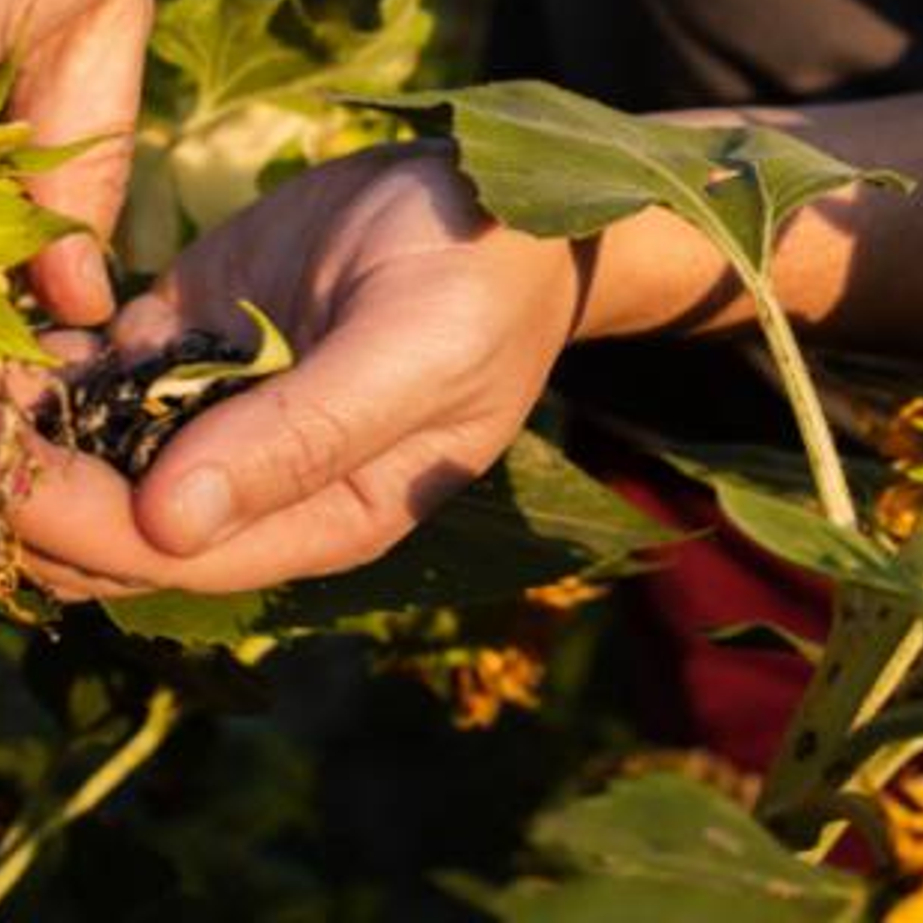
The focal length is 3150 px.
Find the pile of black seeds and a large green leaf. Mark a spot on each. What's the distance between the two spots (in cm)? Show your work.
Pile of black seeds: at (126, 404), depth ≈ 78.4 cm
Large green leaf: at (437, 560), depth ≈ 77.2 cm
Gap in the image plane ≈ 8.6 cm
Depth gap = 78.4 − 77.2 = 1.2 cm
Distance = √(gap in the image plane² + depth gap²) = √(8.6² + 1.2²) = 8.7 cm
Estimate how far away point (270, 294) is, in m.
0.812
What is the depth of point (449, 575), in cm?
76.3
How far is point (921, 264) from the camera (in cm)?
87.0
